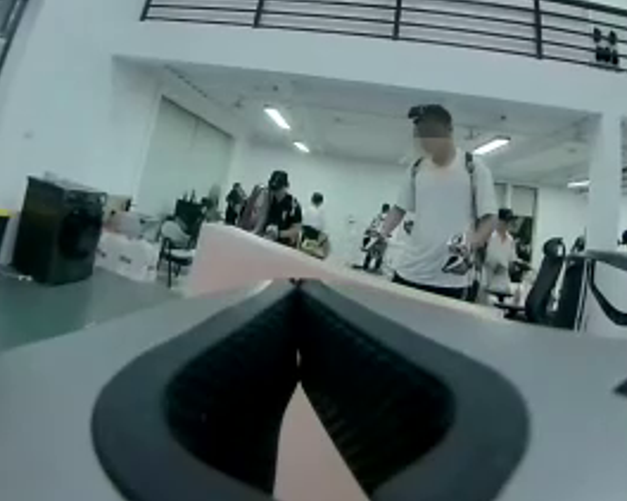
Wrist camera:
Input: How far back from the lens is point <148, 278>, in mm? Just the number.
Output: 3630
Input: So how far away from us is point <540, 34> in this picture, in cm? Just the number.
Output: 265.4
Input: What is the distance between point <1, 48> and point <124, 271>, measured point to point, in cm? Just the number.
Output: 241.1
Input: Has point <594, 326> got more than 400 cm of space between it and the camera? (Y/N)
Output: N
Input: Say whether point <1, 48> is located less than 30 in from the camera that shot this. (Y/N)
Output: N
